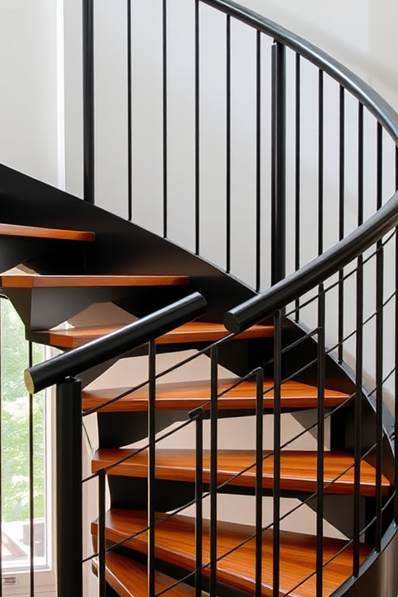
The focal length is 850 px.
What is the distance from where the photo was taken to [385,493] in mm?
2351

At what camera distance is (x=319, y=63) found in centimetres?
273

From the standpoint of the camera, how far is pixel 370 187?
10.2 feet

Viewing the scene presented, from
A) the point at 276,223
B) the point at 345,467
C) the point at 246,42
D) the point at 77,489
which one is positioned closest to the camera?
the point at 77,489

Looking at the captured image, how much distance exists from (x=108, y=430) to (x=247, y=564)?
601 millimetres

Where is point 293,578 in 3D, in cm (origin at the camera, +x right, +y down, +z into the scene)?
(23, 69, 214)

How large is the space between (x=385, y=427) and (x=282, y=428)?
86cm

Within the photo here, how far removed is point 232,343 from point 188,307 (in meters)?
1.04

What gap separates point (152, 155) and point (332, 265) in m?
2.25

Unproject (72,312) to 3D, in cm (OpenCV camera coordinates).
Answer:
(-40, 4, 269)

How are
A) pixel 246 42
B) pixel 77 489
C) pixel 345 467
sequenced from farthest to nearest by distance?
pixel 246 42
pixel 345 467
pixel 77 489

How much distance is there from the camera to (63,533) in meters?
1.66

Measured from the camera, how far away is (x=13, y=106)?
13.5 feet

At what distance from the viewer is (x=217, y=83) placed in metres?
3.72

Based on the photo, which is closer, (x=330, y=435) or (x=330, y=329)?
(x=330, y=435)

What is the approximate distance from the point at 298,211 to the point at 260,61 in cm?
78

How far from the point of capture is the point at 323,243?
3292 mm

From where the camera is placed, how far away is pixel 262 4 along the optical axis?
3.47m

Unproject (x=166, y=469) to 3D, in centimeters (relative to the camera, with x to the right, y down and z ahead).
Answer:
(-9, 47, 232)

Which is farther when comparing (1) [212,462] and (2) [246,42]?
(2) [246,42]

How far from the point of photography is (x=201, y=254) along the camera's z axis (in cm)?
376

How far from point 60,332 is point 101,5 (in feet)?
7.27
